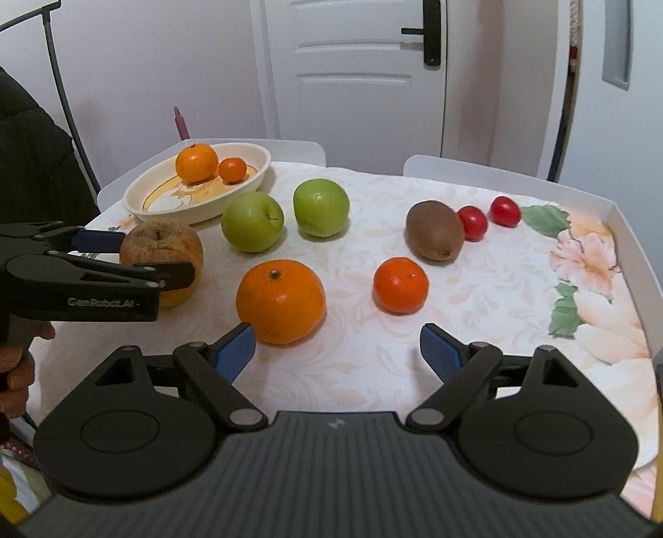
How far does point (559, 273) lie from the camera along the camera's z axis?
8.99 inches

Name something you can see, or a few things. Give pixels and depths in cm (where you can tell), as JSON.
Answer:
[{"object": "rack pole", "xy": [58, 83]}, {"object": "small orange", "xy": [400, 284], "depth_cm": 20.0}]

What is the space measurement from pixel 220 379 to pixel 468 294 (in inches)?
7.89

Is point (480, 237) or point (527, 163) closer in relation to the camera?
point (480, 237)

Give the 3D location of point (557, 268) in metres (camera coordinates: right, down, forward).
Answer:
(0.208, 0.013, 0.234)

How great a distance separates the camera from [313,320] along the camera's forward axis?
0.19m

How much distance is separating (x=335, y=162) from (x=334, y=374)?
1.32m

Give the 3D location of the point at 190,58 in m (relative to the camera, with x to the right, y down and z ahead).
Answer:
(-0.522, -0.712, 0.857)

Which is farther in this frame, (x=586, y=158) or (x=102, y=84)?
(x=102, y=84)

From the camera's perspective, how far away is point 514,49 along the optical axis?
519 millimetres

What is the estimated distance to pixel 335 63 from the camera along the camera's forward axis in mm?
1087

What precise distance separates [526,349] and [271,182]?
0.34 metres

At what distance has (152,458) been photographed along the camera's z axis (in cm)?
3.9

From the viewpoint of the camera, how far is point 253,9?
100.6 cm

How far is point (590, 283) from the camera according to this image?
8.36 inches

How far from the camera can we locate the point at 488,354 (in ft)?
0.27

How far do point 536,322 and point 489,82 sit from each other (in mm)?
1064

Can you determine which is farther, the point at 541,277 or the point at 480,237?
the point at 480,237
